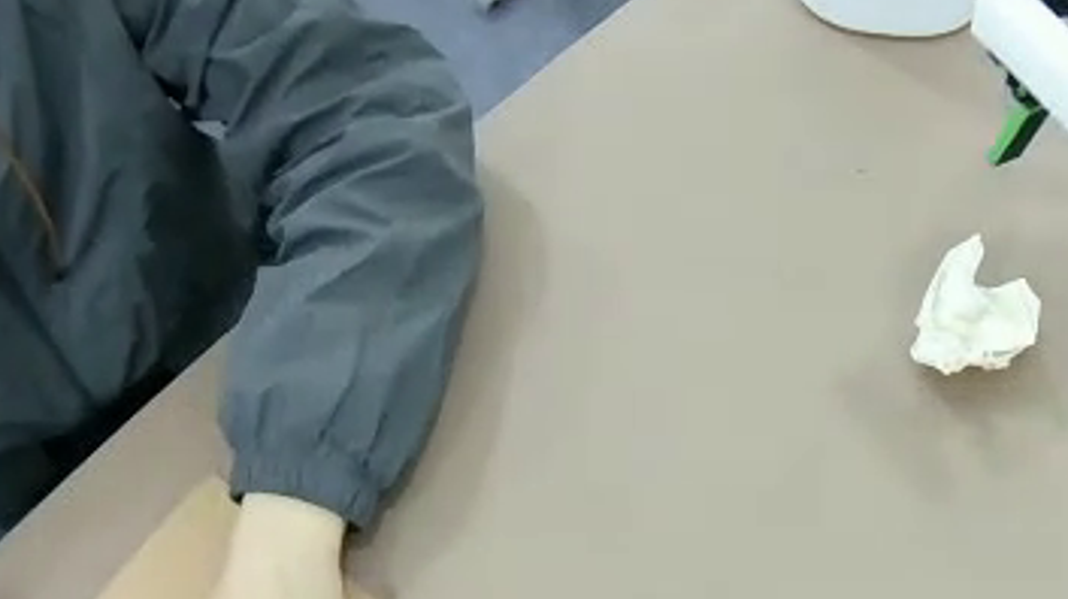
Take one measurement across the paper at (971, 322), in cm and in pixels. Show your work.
Physical span: about 5.9 cm
Endpoints: (929, 280), (1011, 362)
Span in pixels = sqrt((1011 - 929)^2 + (362 - 280)^2) = 116 px
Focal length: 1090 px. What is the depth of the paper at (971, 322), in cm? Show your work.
Distance from the camera = focal length * physical span / span in pixels = 1090 * 5.9 / 116 = 55.4 cm
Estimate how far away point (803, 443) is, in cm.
53.9
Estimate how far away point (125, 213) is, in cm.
59.0
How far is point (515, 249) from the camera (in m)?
0.617
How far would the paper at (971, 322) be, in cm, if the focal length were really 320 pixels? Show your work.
Distance from the camera = focal length * physical span / span in pixels = 320 * 5.9 / 116 = 16.3 cm
